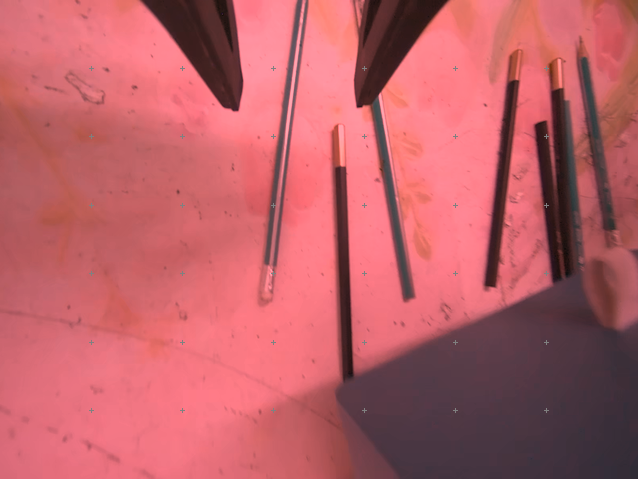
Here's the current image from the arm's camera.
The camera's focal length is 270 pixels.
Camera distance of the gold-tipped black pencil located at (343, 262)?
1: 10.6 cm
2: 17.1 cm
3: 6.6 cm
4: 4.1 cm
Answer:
2
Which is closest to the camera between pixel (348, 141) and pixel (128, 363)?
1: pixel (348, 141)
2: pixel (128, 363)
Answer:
2
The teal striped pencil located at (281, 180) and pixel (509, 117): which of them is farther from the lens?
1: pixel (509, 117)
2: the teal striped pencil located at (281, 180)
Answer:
1
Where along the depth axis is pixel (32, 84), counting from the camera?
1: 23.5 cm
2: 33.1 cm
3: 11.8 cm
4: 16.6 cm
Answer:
3
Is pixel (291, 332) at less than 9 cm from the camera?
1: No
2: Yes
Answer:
1
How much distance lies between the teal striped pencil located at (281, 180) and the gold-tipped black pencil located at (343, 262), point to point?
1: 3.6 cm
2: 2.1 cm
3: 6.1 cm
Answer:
3
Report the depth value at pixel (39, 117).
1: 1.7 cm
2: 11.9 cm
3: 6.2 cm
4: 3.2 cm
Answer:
2
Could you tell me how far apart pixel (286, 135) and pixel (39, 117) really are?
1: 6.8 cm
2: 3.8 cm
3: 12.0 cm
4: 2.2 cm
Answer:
3
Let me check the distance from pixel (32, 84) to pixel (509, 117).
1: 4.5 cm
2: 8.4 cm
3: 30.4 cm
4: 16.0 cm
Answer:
3
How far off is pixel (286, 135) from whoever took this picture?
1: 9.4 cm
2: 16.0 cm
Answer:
2
